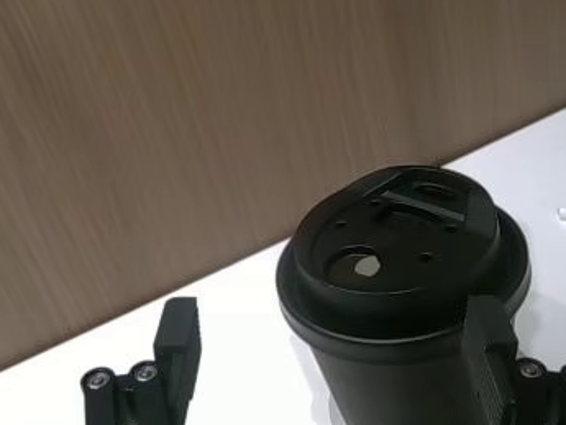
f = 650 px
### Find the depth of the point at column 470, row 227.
210 millimetres

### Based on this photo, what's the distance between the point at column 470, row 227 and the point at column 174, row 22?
207 millimetres

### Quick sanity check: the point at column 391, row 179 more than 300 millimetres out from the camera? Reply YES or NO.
NO

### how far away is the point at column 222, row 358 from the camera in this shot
353 millimetres

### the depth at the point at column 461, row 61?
432 millimetres

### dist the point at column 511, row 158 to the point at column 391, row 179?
235 millimetres

